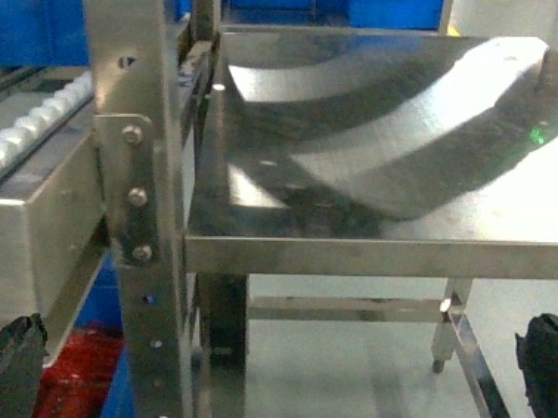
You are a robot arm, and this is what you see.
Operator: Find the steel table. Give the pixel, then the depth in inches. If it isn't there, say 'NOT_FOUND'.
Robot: (406, 141), 26.7 in
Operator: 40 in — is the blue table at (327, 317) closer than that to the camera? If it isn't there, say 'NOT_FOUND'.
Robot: NOT_FOUND
